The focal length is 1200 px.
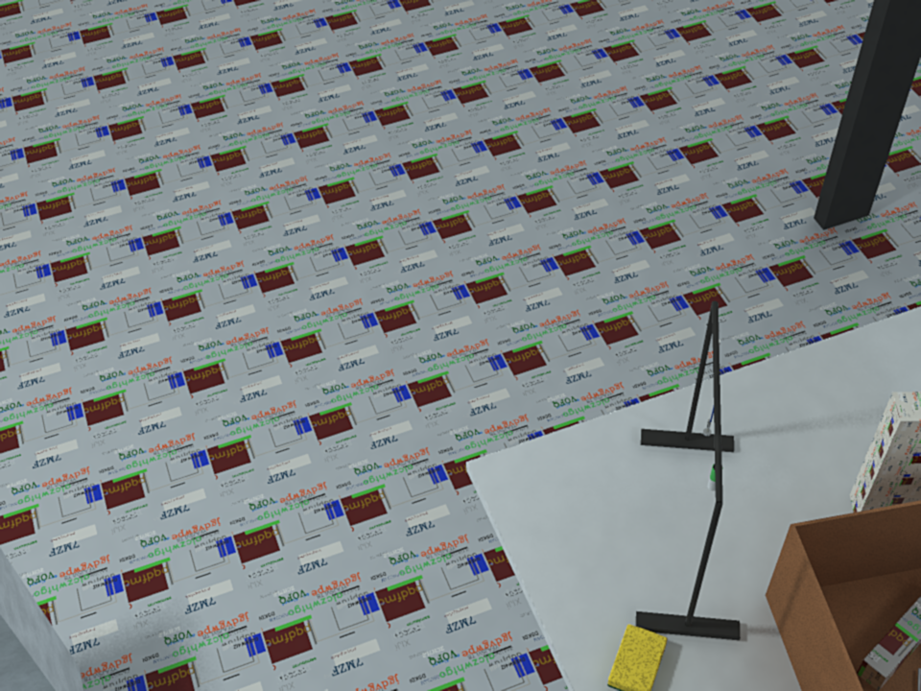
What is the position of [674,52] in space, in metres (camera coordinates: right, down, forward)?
(0.744, -1.018, 4.162)

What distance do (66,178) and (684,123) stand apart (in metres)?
2.011

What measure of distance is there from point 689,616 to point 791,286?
1.839m

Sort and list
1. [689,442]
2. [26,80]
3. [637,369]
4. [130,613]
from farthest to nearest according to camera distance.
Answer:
[26,80], [637,369], [130,613], [689,442]

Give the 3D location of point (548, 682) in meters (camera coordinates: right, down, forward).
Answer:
(0.200, 0.770, 2.736)

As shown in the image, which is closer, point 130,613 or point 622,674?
point 622,674

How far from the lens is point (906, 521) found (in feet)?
5.846

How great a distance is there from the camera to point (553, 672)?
2.752m

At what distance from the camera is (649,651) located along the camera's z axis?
182.2 cm

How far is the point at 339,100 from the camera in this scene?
4056 mm

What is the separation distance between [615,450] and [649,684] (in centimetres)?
43.8

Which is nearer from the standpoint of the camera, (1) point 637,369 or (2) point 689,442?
(2) point 689,442

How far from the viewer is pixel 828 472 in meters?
2.042

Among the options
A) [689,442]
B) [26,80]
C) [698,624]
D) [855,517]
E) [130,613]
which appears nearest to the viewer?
[855,517]

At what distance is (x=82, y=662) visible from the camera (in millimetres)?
2803

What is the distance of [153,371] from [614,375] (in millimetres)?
1278

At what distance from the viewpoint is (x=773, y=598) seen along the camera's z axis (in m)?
1.862

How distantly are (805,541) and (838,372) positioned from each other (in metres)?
0.501

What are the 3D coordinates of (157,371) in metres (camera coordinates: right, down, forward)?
(-0.844, 0.074, 3.343)

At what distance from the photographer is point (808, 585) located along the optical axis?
5.574 feet

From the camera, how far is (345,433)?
10.470 feet

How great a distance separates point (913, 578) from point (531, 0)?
2994 millimetres

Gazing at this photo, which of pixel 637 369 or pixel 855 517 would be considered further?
pixel 637 369
